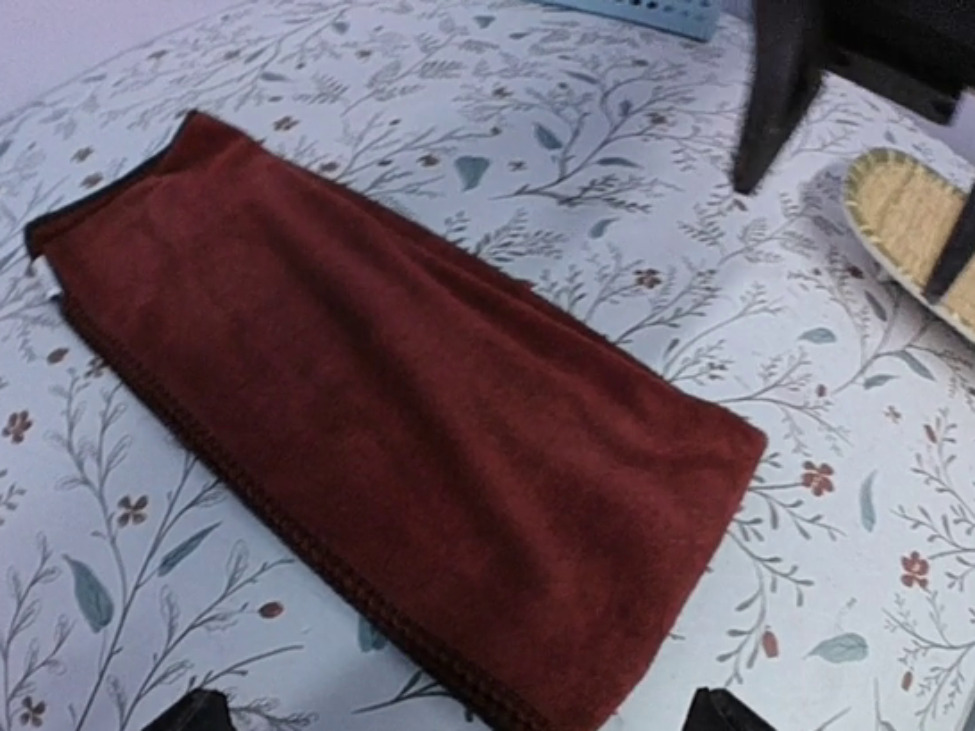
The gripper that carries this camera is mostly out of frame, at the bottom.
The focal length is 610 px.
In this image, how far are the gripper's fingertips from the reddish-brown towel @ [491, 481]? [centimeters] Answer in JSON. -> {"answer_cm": 11.6}
